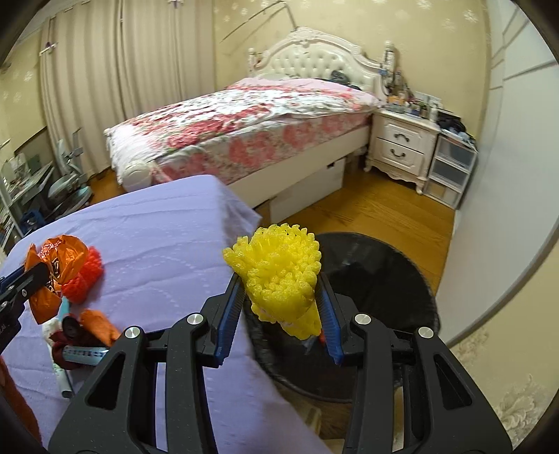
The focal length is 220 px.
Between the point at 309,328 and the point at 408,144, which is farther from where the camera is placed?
the point at 408,144

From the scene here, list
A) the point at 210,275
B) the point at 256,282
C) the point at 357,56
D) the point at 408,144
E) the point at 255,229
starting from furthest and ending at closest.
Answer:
the point at 357,56, the point at 408,144, the point at 255,229, the point at 210,275, the point at 256,282

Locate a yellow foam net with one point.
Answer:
(279, 275)

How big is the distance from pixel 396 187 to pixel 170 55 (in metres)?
3.03

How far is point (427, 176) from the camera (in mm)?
1337

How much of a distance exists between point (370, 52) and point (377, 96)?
1.489ft

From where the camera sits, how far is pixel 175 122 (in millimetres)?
808

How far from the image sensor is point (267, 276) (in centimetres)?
10.1

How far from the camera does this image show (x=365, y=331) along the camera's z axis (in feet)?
0.22

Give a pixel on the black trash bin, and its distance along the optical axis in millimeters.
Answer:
[380, 279], 329 millimeters

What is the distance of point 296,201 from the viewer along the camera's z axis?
122.7cm

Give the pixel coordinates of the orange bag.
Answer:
[56,265]

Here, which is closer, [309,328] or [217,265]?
[309,328]

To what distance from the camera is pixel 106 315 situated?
6.43 inches

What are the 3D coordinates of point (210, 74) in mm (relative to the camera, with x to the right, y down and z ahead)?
(-1020, -2185, 2449)

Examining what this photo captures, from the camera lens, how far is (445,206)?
1.31 metres

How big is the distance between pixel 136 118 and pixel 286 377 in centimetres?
183.1

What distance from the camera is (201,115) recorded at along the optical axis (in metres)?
0.85

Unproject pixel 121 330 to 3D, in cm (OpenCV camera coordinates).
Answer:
(-15.9, 10.6, 15.3)

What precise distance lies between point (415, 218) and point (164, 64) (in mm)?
3185
